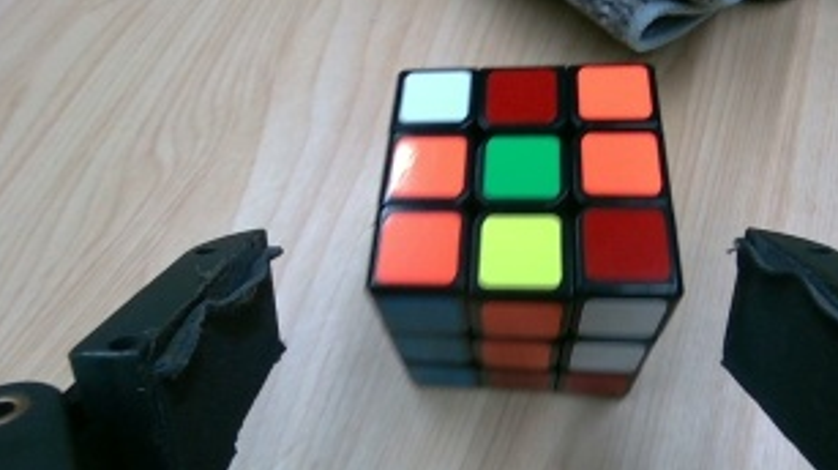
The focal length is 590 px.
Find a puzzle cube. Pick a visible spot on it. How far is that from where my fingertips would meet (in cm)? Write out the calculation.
Where the fingertips would meet: pixel (514, 289), depth ≈ 11.2 cm
Puzzle cube: pixel (528, 271), depth ≈ 10.4 cm
Forward = object depth - fingertip depth = 10.4 - 11.2 = -0.8 cm
Right of the fingertips ≈ 0.2 cm
Down from the fingertips ≈ -0.3 cm
Distance = √(forward² + right² + down²) = √((-0.8)² + 0.2² + (-0.3)²) = 0.9 cm
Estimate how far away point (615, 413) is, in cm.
14.8
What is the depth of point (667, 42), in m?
0.205
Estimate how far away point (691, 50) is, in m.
0.202
